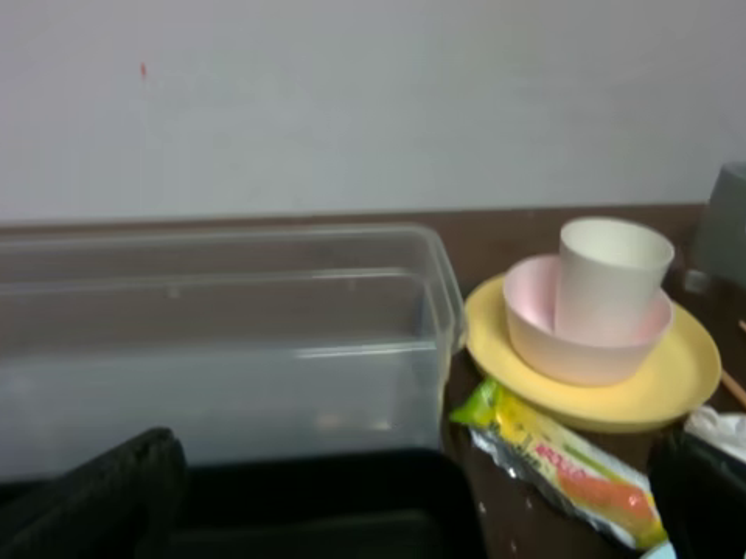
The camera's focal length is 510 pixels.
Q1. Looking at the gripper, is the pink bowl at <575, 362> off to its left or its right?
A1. right

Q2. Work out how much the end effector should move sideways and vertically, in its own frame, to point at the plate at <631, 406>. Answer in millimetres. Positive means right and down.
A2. 144, 149

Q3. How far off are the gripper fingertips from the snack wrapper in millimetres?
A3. 225

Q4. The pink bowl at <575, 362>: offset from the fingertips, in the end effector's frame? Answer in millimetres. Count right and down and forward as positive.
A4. 107, 123, 206

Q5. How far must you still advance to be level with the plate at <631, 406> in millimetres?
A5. 192

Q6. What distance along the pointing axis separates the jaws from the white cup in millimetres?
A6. 271

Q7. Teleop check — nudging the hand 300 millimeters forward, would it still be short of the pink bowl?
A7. no

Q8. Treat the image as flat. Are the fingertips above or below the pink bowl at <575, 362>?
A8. below

